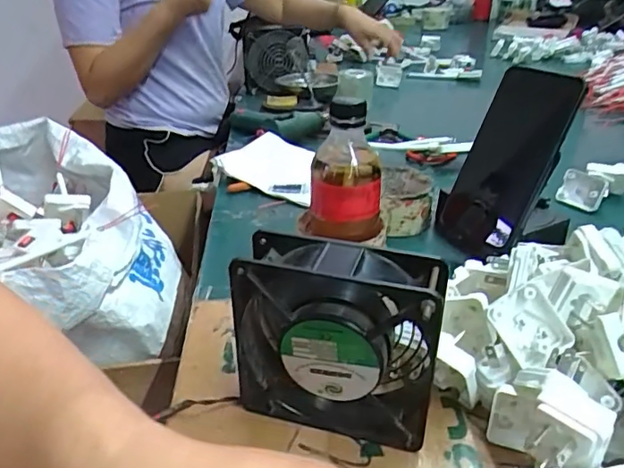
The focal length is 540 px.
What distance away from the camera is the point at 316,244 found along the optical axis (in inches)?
12.60

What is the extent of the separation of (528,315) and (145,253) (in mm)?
434

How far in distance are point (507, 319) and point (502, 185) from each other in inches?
12.15

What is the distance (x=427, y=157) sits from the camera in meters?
0.731

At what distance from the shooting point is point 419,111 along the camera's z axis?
44.38 inches

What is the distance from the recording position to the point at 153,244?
668mm

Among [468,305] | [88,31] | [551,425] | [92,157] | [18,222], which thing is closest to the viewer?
[551,425]

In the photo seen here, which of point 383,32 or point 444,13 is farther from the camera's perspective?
point 444,13

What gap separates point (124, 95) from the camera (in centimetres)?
117.2

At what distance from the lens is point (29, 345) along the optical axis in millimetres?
263

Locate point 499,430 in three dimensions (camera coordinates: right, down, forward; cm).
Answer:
(11.7, 12.3, 33.8)

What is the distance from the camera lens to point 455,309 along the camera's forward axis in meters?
0.379

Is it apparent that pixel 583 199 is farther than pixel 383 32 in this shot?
No

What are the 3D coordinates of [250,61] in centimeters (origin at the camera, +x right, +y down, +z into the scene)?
(-11.6, -32.9, 102.8)

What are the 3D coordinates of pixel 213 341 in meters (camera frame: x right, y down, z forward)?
(-0.078, 0.085, 0.428)

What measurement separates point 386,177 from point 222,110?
737mm

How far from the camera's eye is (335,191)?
0.440m

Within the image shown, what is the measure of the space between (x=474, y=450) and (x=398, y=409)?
0.055 m

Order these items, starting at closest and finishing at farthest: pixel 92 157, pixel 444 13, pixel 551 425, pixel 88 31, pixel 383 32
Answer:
pixel 551 425 < pixel 92 157 < pixel 88 31 < pixel 383 32 < pixel 444 13

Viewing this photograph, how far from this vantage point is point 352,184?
44.5cm

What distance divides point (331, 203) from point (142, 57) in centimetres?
78.2

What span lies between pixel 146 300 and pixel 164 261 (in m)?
0.104

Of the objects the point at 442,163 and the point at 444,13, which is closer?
the point at 442,163
